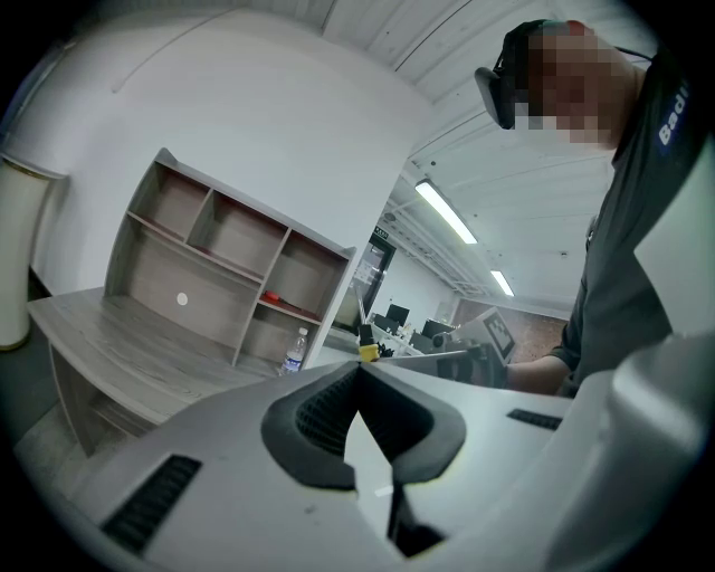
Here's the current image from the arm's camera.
Say the depth of the spot at (236, 322). Use feet. Roughly is fine. Number only. 2
what depth is the spot at (449, 276) at
Use feet. Roughly is fine. Number only. 14
When you look at this picture and think about how far things are from the camera, which would you say is nearer, the spot at (339, 342) or the spot at (261, 327)? spot at (261, 327)
